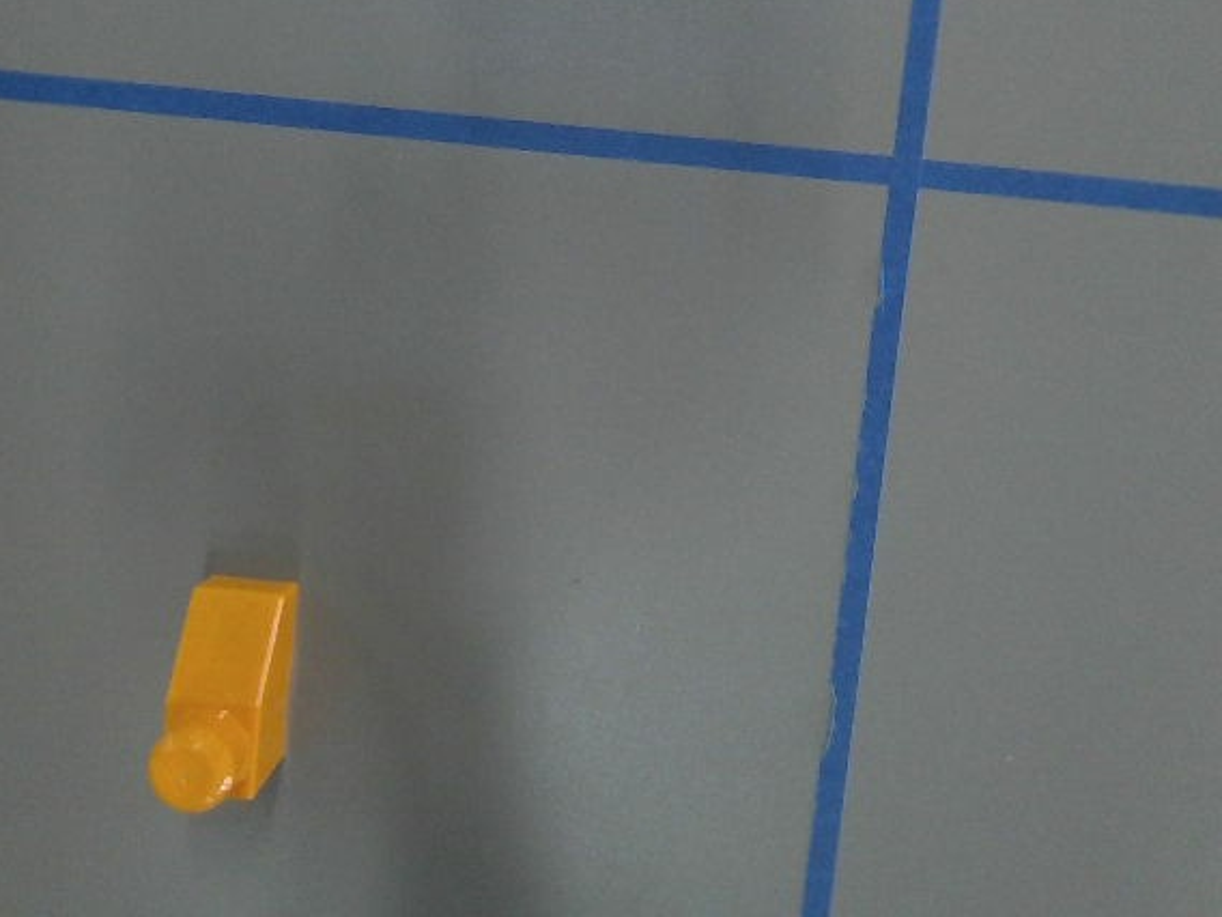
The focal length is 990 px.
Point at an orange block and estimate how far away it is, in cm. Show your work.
Position in the image: (220, 750)
Opposite edges: (203, 811), (262, 579)
Apparent span = sqrt((262 - 203)**2 + (811 - 579)**2) = 239 px
Physical span ~ 7.5 cm
Depth = focal length * physical span / apparent span = 990 * 7.5 / 239 = 31.1 cm
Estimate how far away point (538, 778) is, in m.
0.36
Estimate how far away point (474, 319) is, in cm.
34.9
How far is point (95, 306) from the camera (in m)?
0.35
